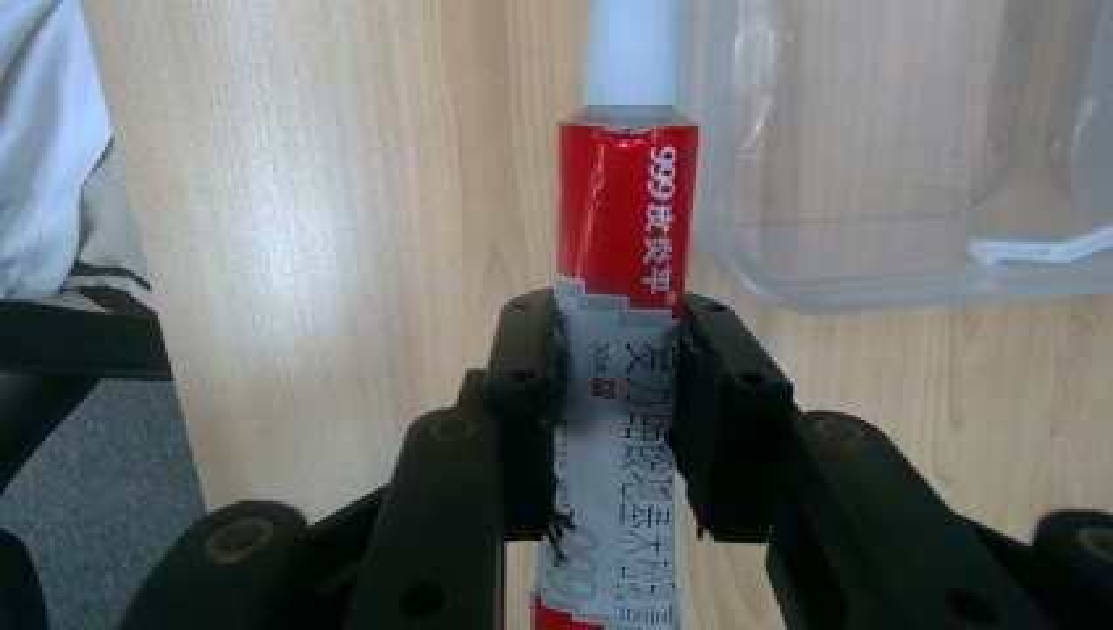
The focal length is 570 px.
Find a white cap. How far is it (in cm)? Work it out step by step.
Pixel: (631, 72)
Opposite edges: (589, 53), (678, 53)
Size in pixels = 678 - 589 = 89 px
Real size ≈ 1.4 cm
Distance = focal length × real size / size in pixels = 570 × 1.4 / 89 = 9.0 cm
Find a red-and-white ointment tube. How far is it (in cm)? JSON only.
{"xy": [628, 137], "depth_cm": 8.1}
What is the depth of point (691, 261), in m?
0.24
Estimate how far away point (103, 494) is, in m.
0.84
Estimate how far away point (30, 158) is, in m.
0.24
